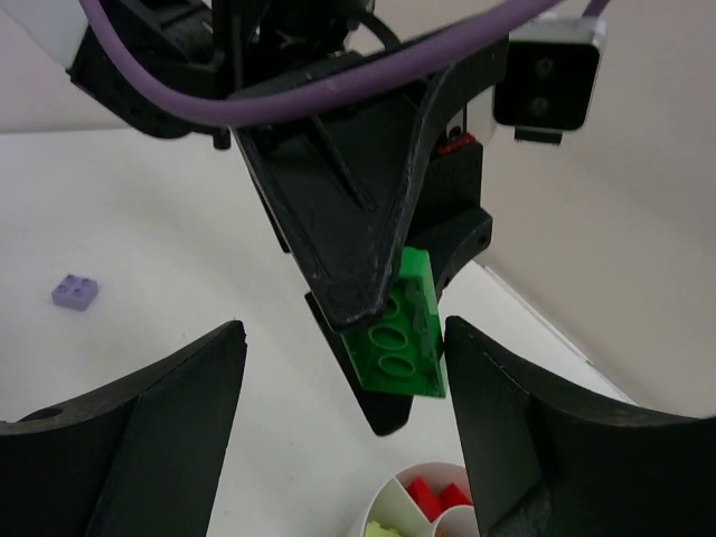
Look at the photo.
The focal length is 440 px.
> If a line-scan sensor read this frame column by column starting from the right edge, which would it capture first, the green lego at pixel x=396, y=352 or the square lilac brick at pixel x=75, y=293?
the green lego
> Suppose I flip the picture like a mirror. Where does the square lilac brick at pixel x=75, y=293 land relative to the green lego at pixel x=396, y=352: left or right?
right
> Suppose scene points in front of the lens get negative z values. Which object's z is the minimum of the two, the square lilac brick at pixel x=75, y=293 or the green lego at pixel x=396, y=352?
the square lilac brick
